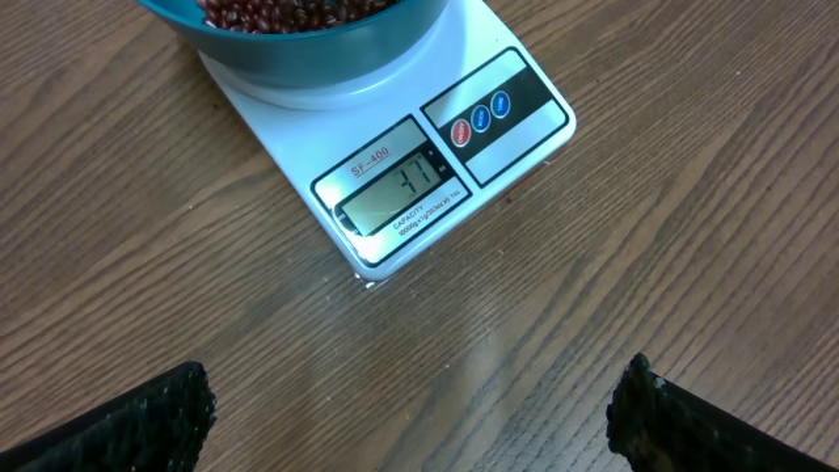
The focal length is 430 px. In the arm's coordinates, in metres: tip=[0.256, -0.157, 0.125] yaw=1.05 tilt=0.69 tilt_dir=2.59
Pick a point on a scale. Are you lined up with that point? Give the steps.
Scale: at (295, 129)
Spot straight below the gripper: (412, 360)
Offset right in the picture ≈ -0.064 m
Offset up in the picture ≈ 0.119 m
Picture right, in the arm's axes = (cos(yaw), sin(yaw)) = (cos(1.05), sin(1.05)) = (0.498, 0.867)
Picture up, in the arm's axes = (-sin(yaw), cos(yaw)) = (-0.867, 0.498)
Move = offset right × picture right + offset up × picture up = -0.064 × (0.498, 0.867) + 0.119 × (-0.867, 0.498) = (-0.135, 0.004) m
Goal = tip + move = (0.256, -0.157) + (-0.135, 0.004) = (0.121, -0.153) m
Length of the move = √((-0.135)² + 0.004²) = 0.135 m
Lined up (within 0.02 m)? 0.135 ≥ 0.02, so no
